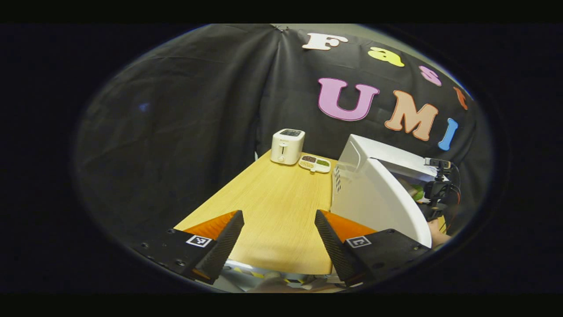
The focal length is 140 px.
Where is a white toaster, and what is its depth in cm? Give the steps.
Location: (288, 139)
Opposite edges: (272, 143), (302, 148)
Size in the image = √((302 − 272)² + (148 − 143)²) = 30 px
Physical size ≈ 13.8 cm
Depth = focal length × physical size ÷ size in the image = 140 × 13.8 ÷ 30 = 64.4 cm
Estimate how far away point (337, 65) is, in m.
0.535
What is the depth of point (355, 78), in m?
0.527
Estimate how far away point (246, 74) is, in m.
0.583
